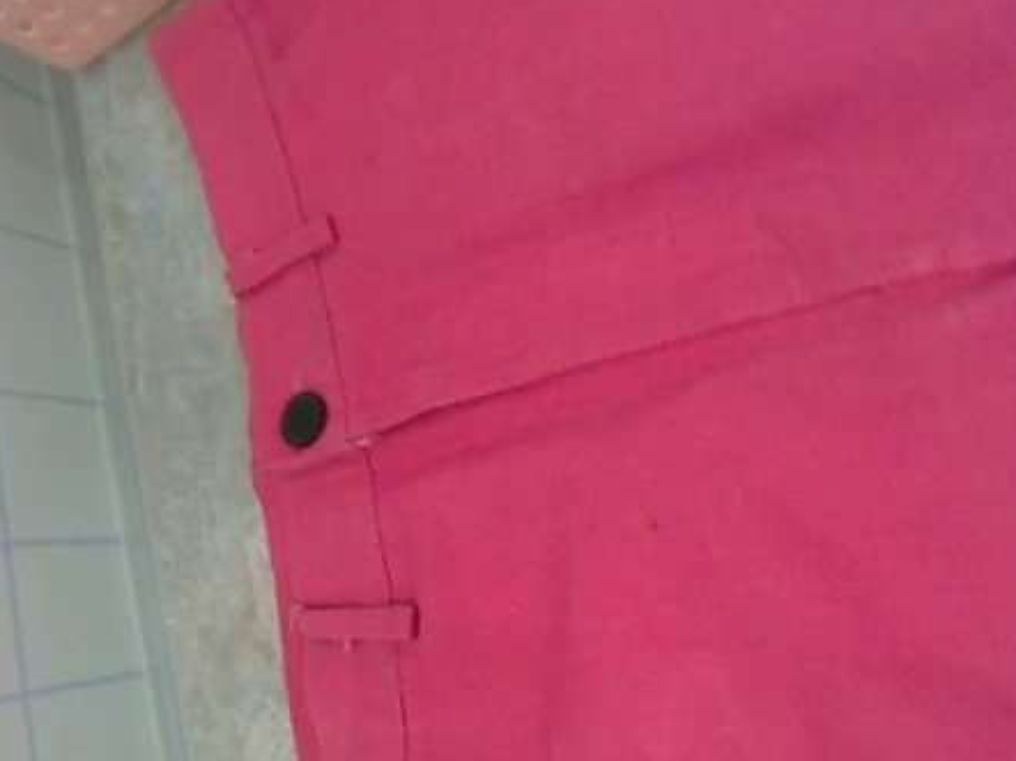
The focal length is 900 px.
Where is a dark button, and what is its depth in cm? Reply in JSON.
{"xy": [304, 419], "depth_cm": 33.8}
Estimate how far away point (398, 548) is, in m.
0.32
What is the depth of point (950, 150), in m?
0.24
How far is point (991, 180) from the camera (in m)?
0.23
